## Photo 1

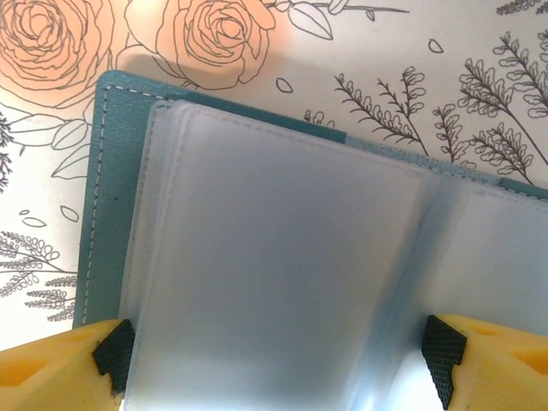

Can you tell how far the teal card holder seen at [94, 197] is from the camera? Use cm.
The camera is 8.5 centimetres from the teal card holder seen at [94, 197].

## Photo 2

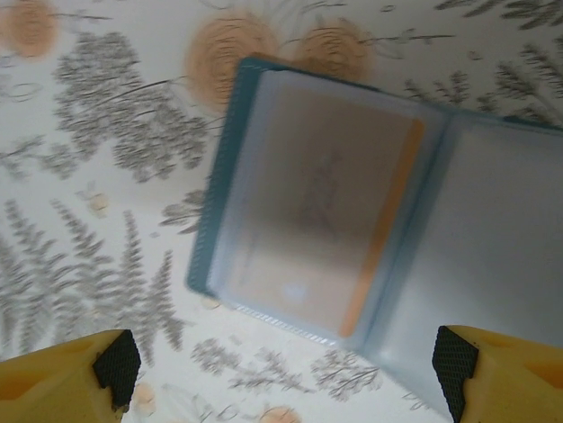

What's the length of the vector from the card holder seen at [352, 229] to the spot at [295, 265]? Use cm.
My estimate is 2.6 centimetres.

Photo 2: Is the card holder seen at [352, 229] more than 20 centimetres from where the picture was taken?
No.

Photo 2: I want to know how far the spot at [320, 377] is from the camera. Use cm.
Estimated at 15.5 centimetres.

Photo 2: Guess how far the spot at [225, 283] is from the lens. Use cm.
14.8 centimetres from the camera.

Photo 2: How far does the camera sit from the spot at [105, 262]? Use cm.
That's 17.5 centimetres.

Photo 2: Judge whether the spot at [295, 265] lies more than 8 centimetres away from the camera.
Yes.

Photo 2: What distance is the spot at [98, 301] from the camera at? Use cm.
About 17.9 centimetres from the camera.

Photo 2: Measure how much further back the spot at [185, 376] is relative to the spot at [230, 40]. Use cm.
2.6 centimetres behind.

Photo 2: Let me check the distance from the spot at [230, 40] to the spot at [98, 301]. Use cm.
I get 14.2 centimetres.

